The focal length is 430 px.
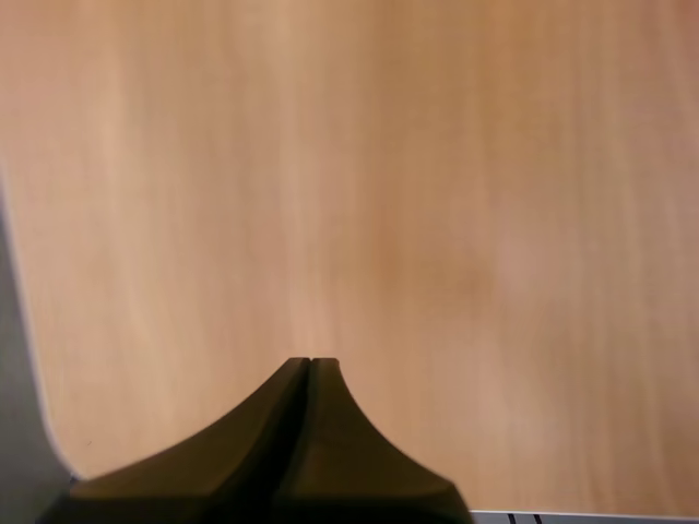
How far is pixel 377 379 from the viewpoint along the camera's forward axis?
0.669 feet

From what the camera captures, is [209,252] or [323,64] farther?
[209,252]

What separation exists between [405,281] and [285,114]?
0.09m

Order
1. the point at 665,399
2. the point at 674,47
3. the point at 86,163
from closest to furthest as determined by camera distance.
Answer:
the point at 674,47, the point at 665,399, the point at 86,163

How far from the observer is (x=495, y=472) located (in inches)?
7.95

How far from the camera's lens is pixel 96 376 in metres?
0.23

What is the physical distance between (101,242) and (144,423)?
101mm

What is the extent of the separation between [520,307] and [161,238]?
0.17 meters

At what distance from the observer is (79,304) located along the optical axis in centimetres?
22.4

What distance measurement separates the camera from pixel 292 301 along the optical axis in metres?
0.20

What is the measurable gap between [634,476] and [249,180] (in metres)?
0.22

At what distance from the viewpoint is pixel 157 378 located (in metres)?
0.22

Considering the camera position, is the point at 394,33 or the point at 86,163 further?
the point at 86,163

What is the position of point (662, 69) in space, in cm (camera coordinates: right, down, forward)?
(11.9, -7.5, 16.4)

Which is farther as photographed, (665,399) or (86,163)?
(86,163)

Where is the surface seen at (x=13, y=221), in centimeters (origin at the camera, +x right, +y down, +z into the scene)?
(-18.2, -2.1, 22.2)

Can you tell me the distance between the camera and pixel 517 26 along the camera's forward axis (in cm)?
17.0

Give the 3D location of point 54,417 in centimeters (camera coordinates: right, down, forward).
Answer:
(-17.4, 9.0, 24.1)

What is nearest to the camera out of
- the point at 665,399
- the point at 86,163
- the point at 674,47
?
the point at 674,47

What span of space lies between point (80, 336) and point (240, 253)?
0.11 metres

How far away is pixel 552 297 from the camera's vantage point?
0.18 metres

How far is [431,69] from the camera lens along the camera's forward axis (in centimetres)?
17.7

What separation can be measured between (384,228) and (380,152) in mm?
34
